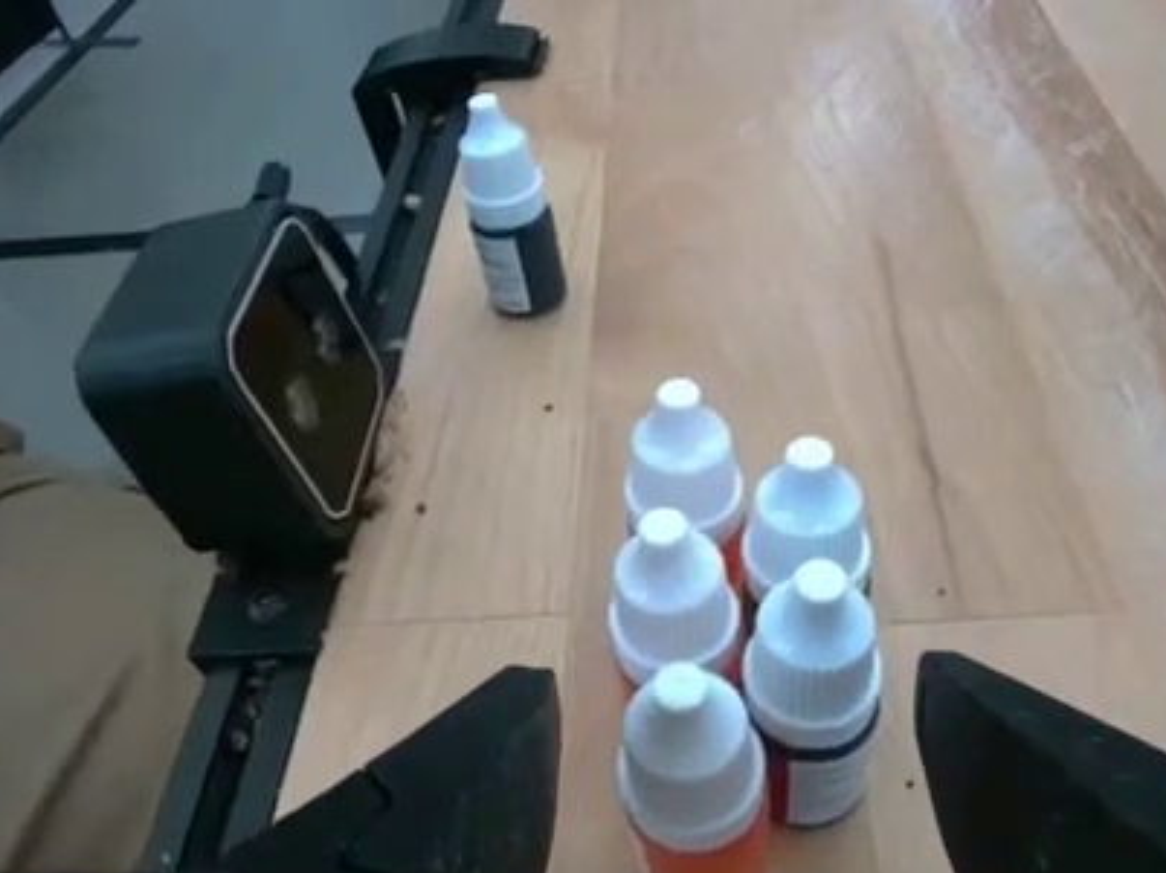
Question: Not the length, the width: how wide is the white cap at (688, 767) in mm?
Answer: 17 millimeters

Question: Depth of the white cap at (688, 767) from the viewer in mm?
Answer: 105 millimeters

